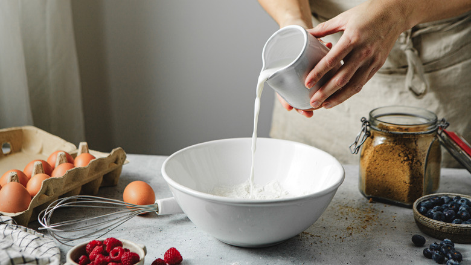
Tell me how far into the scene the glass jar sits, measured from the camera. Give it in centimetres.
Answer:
99.7 cm
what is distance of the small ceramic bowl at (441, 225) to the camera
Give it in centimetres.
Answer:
91.6 cm
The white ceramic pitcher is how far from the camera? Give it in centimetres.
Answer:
87.3 cm
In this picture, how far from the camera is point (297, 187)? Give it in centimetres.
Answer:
104.0 cm
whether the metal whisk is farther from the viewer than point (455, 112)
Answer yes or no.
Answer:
no
